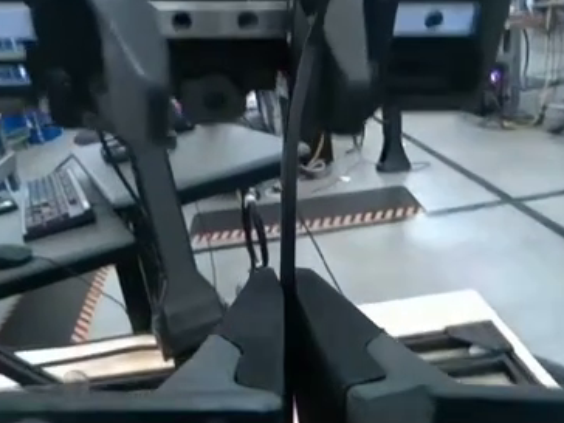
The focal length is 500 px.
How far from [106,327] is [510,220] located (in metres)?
2.351

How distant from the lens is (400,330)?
2.388 ft

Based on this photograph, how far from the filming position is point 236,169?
1.066m

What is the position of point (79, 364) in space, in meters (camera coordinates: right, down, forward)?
(-0.296, 0.224, 0.704)

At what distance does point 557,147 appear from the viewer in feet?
13.738

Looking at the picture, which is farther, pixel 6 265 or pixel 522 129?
pixel 522 129

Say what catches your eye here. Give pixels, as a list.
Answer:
- plain dark metal spoon [298,110]

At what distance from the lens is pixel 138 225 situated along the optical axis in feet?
3.374

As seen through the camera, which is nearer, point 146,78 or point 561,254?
point 146,78

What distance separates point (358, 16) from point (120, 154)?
1244mm

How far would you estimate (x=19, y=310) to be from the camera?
2.459 m

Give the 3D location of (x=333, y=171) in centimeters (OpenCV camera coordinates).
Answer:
(42.5, -34.1, 430.8)

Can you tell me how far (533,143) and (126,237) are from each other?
4.186 m

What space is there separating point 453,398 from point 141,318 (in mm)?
967

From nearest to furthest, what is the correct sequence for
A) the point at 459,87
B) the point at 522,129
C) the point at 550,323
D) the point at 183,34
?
the point at 183,34 → the point at 459,87 → the point at 550,323 → the point at 522,129

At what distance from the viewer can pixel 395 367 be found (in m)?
0.066

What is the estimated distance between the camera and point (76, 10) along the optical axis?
12.7 centimetres

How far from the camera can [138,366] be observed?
0.685 metres
